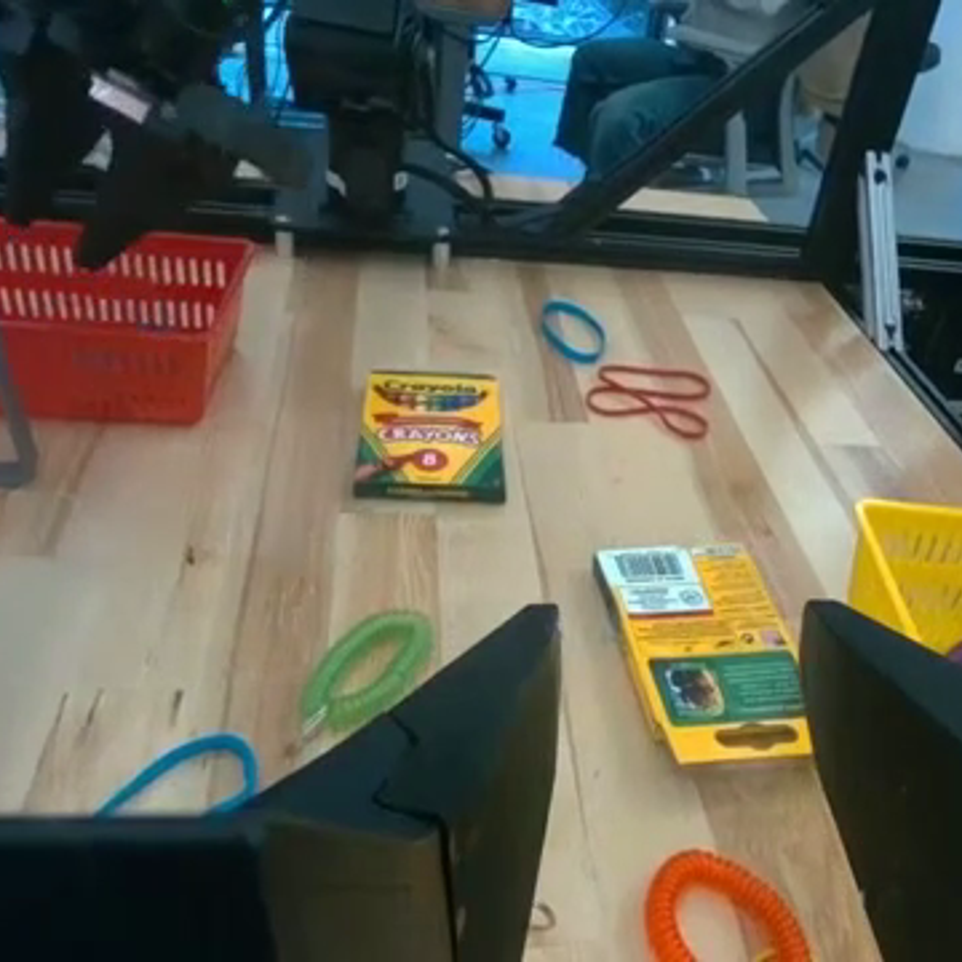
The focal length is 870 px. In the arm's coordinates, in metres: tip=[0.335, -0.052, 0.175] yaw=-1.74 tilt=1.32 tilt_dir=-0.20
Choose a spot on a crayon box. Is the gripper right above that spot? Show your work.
Crayon box: at (701, 642)
Where the gripper would land: below the picture
Gap right in the picture ≈ 0.048 m
Gap up in the picture ≈ 0.177 m
Picture right, in the arm's axes = (cos(yaw), sin(yaw)) = (cos(-1.74), sin(-1.74)) = (-0.168, -0.986)
Picture up, in the arm's axes = (-sin(yaw), cos(yaw)) = (0.986, -0.168)
Move = gap right * picture right + gap up * picture up = 0.048 * (-0.168, -0.986) + 0.177 * (0.986, -0.168) = (0.166, -0.077) m
Goal = tip + move = (0.335, -0.052) + (0.166, -0.077) = (0.501, -0.129) m
Length of the move = sqrt(0.166^2 + (-0.077)^2) = 0.183 m
Lined up (within 0.02 m)? 0.183 >= 0.02, so no
